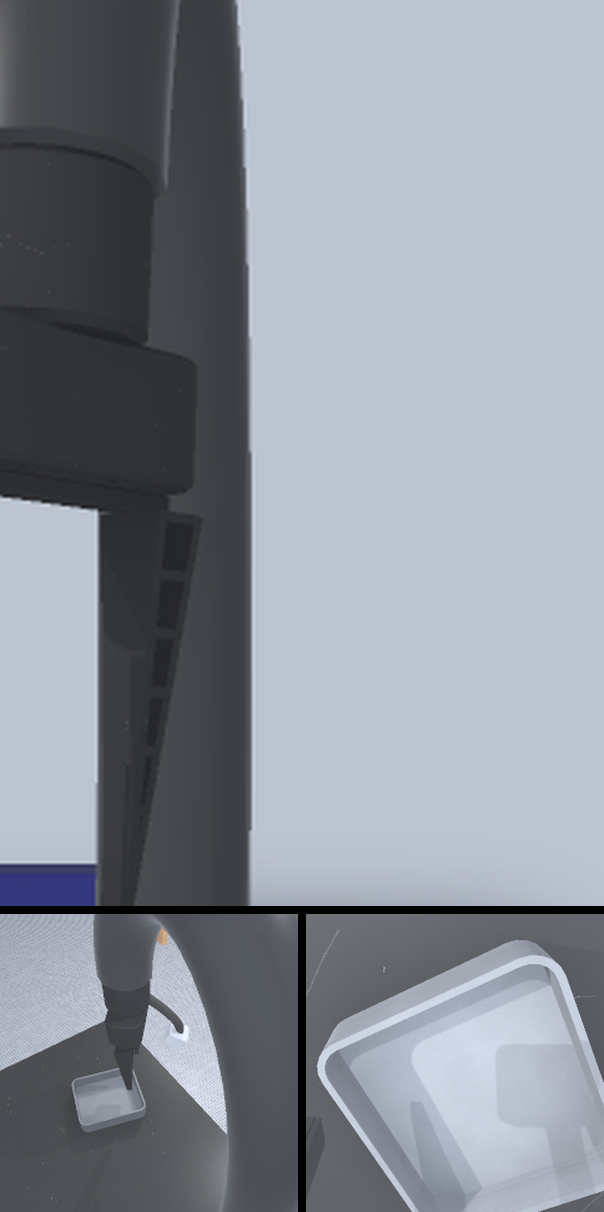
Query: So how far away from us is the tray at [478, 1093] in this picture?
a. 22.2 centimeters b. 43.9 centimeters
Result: a
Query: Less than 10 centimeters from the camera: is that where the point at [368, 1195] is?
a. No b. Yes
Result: a
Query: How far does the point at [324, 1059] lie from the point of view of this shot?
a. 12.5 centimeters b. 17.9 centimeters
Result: b
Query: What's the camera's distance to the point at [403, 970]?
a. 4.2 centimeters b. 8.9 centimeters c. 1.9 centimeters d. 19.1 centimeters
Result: d
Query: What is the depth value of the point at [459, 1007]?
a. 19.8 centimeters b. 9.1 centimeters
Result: a
